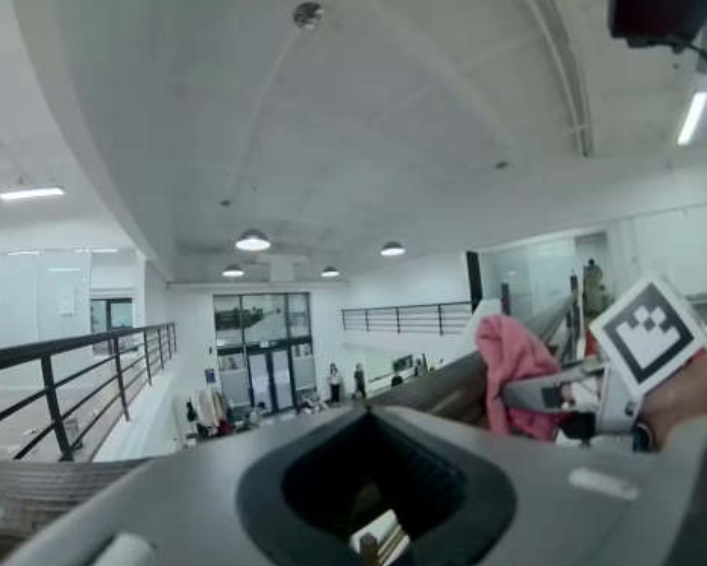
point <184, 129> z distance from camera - 91.0 inches
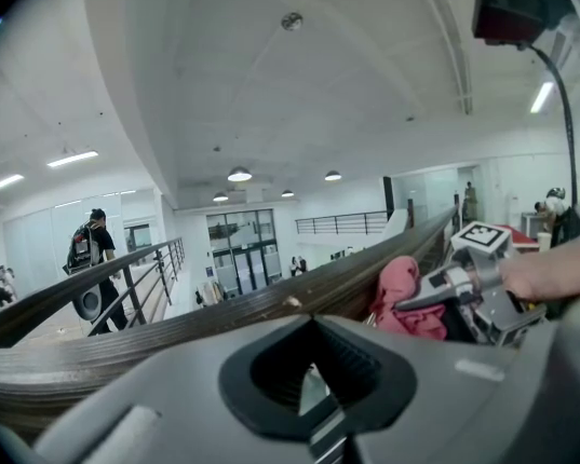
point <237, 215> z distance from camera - 298.8 inches
